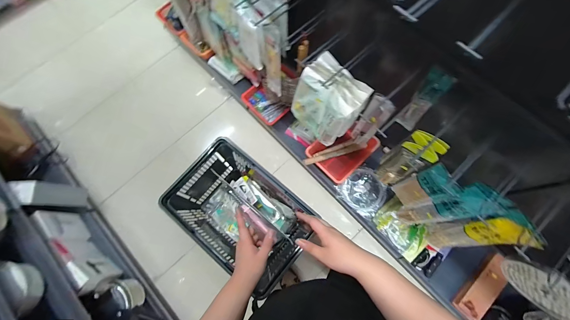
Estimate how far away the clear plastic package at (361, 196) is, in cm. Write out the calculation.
Endpoints: (348, 176), (381, 206)
Physical span: about 24.9 cm
Span in pixels = sqrt((381 - 348)^2 + (206 - 176)^2) = 45 px
Focal length: about 260 px
Depth = focal length * physical span / span in pixels = 260 * 24.9 / 45 = 143.9 cm
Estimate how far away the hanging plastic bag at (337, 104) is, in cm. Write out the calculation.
Endpoints: (348, 70), (301, 125)
Physical span: about 26.7 cm
Span in pixels = sqrt((348 - 301)^2 + (125 - 70)^2) = 72 px
Depth = focal length * physical span / span in pixels = 260 * 26.7 / 72 = 96.4 cm
